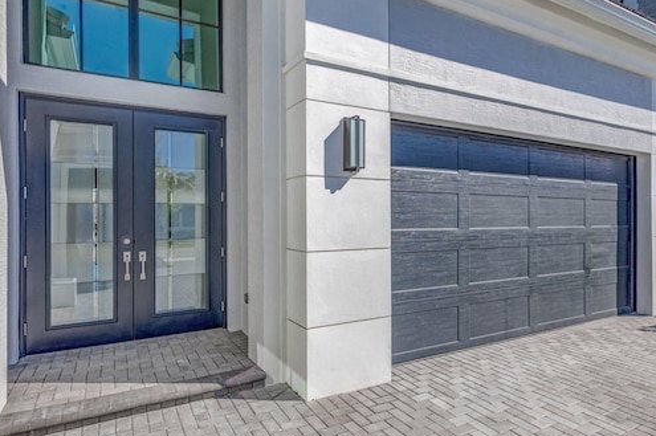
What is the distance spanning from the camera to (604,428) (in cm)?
318

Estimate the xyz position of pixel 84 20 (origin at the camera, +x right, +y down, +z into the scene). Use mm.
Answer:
(-2768, -2248, 4491)

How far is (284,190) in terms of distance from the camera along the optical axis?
12.8 feet

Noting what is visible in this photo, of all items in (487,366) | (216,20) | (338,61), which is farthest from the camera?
(216,20)

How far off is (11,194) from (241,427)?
3.22 m

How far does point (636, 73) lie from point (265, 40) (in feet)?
19.3

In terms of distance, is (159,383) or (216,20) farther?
(216,20)

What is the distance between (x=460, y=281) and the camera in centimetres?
477

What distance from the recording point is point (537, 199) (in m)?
5.44

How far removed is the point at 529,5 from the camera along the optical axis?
15.7 feet

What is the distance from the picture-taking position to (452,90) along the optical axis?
14.3 ft

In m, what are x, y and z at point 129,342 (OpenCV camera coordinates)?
(-2.25, 1.40, 4.69)

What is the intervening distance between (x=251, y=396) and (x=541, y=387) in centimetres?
267

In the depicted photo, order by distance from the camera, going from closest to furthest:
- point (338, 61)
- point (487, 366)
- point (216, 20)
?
point (338, 61) < point (487, 366) < point (216, 20)

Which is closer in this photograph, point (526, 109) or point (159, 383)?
point (159, 383)

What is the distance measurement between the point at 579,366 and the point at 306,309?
3.06 meters

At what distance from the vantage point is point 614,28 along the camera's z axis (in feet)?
18.0

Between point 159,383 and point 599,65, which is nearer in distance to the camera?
point 159,383

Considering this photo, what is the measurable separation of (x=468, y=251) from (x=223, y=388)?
9.99 feet

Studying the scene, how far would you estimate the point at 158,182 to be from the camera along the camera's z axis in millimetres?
4881

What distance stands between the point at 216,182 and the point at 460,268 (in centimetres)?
316

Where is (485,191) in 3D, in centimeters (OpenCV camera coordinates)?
(193, -33, 495)

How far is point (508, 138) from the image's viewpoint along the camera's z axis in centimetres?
512
